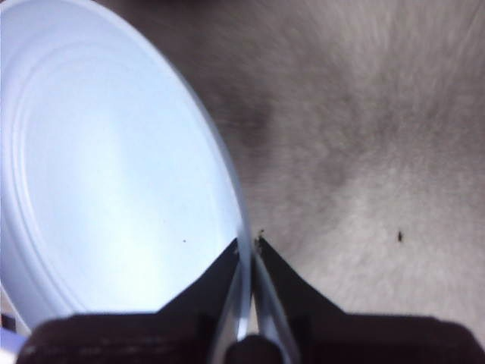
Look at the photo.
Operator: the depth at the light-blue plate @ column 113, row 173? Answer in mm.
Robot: 180 millimetres.
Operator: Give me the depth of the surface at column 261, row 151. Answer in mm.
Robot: 194 millimetres.
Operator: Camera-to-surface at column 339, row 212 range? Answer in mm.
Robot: 182 millimetres.
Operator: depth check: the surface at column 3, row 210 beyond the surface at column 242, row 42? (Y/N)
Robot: Y.
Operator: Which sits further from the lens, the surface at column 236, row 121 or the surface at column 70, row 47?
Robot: The surface at column 236, row 121.
